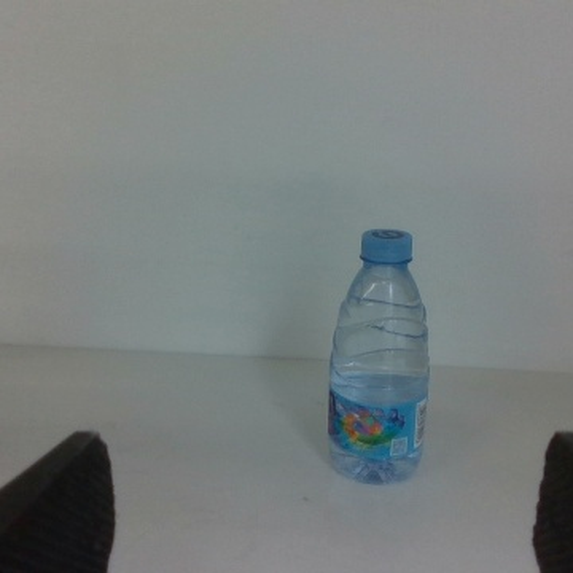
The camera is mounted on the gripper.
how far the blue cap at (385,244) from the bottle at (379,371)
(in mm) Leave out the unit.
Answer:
82
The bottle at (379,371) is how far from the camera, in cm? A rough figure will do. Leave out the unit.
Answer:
46
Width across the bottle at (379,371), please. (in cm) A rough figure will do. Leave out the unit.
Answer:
6
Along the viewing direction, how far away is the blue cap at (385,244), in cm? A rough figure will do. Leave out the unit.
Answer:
44
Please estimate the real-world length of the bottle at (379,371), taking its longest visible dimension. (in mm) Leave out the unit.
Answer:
168
